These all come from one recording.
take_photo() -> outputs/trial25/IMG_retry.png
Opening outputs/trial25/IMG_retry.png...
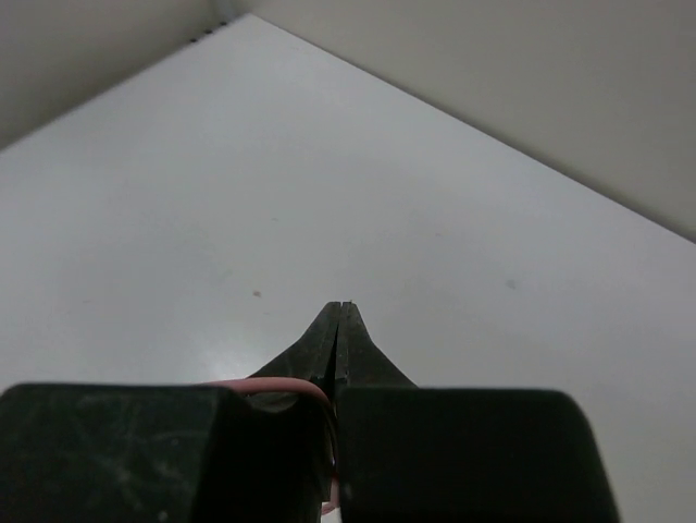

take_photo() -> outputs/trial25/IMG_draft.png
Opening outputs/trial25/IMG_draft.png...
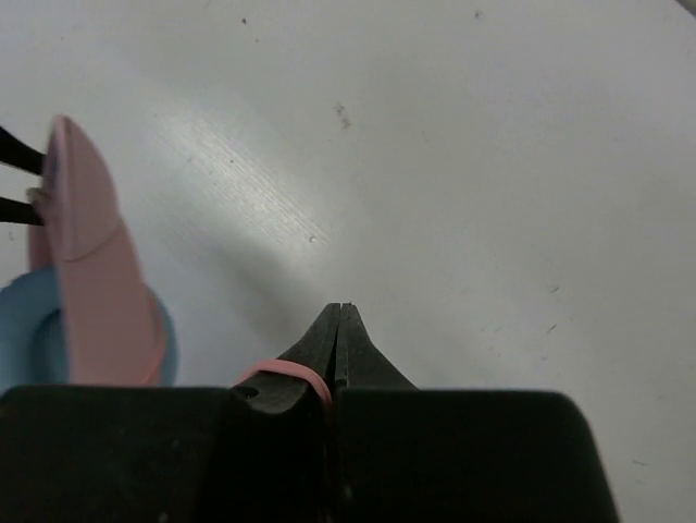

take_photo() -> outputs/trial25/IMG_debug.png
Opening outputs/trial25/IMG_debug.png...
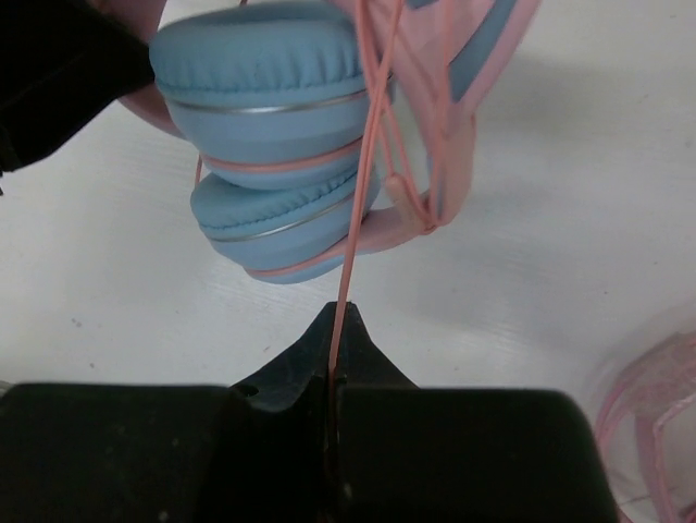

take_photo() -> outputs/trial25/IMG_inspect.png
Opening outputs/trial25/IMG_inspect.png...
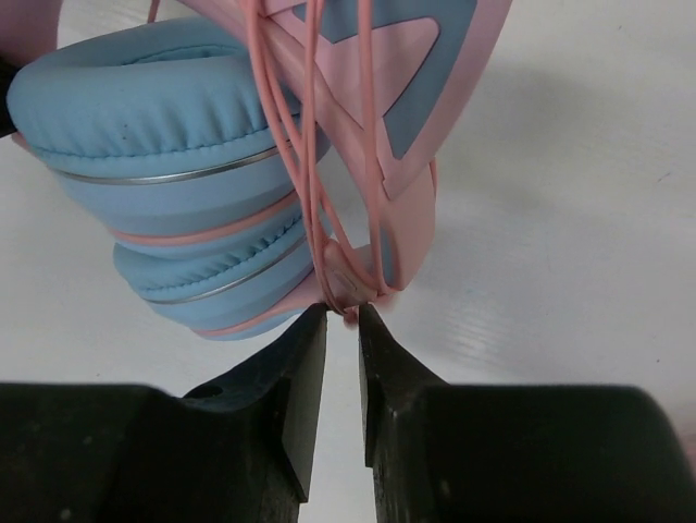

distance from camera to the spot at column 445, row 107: 0.094 m.
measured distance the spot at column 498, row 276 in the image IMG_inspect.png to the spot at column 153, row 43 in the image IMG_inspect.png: 0.185 m.
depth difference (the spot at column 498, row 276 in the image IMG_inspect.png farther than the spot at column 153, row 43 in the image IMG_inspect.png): 0.105 m.
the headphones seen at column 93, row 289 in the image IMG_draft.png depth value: 0.160 m.
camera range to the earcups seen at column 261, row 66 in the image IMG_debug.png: 0.124 m.
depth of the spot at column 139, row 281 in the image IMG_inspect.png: 0.140 m.
